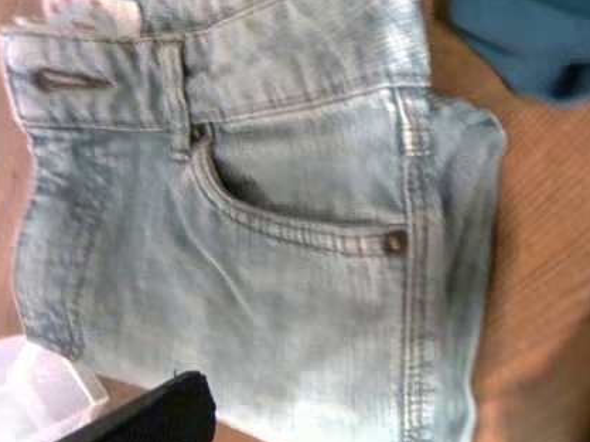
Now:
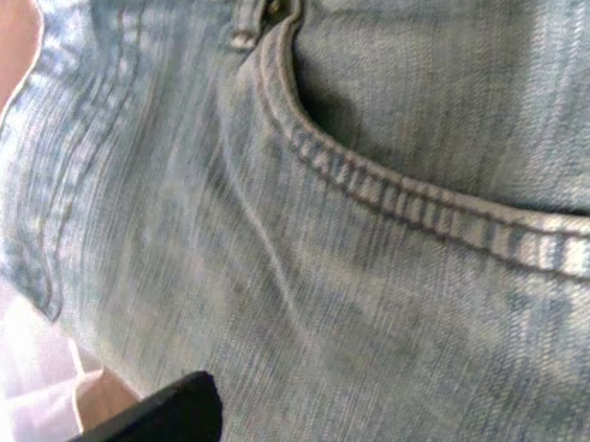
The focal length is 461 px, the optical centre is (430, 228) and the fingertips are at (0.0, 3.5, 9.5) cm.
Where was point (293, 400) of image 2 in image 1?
[256, 354]
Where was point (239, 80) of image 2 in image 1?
[184, 179]
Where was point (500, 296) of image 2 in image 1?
[346, 270]
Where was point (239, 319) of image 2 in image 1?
[214, 319]
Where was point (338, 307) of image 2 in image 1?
[271, 297]
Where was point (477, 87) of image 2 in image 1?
[318, 166]
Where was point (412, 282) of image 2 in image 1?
[307, 274]
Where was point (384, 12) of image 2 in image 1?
[261, 132]
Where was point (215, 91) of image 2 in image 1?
[169, 187]
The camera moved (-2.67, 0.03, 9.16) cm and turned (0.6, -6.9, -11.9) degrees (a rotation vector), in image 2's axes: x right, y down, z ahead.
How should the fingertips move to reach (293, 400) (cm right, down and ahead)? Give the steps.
Match in image 1: (256, 354)
Lens distortion: small
Without the rotation = (256, 354) rotated by (-0.6, 6.9, 11.9) degrees = (295, 322)
Disparity in y = 322 - 400 = -78 px
Pixels from centre = 322 - 228 = 94 px
Depth = (focal length · move down - pixels from centre · move ahead) / disparity = (461 · 0.03 - 94 · 9.16) / (-78) = (13.83 - 861.04) / (-78) = -847.21 / (-78) = 10.9 cm
Right of the camera = (x - centre x) · depth / focal length = (293 - 430) · 10.9 / 461 = -3.2 cm
Down from the camera = (y - centre y) · depth / focal length = (400 - 228) · 10.9 / 461 = 4.1 cm
Offset = (right, down, depth) - fingertips = (-3.2, 4.1, 10.9) - (0.0, 3.5, 9.5) = (-3.2, 0.6, 1.4) cm
Is that point where the fingertips would close? maybe
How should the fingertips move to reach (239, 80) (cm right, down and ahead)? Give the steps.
Match in image 1: (184, 179)
Lens distortion: small
Without the rotation = (184, 179) rotated by (-0.6, 6.9, 11.9) degrees = (265, 145)
Disparity in y = 145 - 80 = 65 px
Pixels from centre = 145 - 228 = -83 px
Depth = (focal length · move down - pixels from centre · move ahead) / disparity = (461 · 0.03 - (-83) · 9.16) / 65 = (13.83 - (-760.28)) / 65 = 774.11 / 65 = 11.9 cm
Right of the camera = (x - centre x) · depth / focal length = (239 - 430) · 11.9 / 461 = -4.9 cm
Down from the camera = (y - centre y) · depth / focal length = (80 - 228) · 11.9 / 461 = -3.8 cm
Offset = (right, down, depth) - fingertips = (-4.9, -3.8, 11.9) - (0.0, 3.5, 9.5) = (-4.9, -7.3, 2.4) cm
Is that point where the fingertips would close? no
